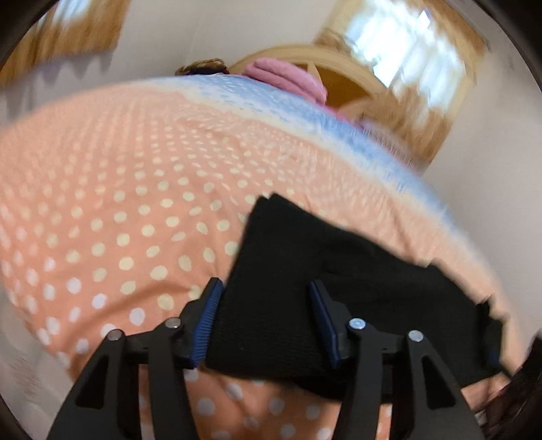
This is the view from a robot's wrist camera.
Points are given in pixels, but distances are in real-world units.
> Quick check: how far is the spot at pixel <97, 247> from the spot at pixel <335, 87>? Reply in plain English.
Around 190.3 cm.
> Which is the far one, the spot at pixel <335, 87> or the spot at pixel <97, 247>? Reply in plain English.
I'd go with the spot at pixel <335, 87>.
> Camera distance of the spot at pixel <140, 360>? Reply in plain English.
Its depth is about 5.7 cm.
> What's the range from the camera to the spot at pixel <197, 105>? Reply in plain English.
The depth is 32.3 cm.
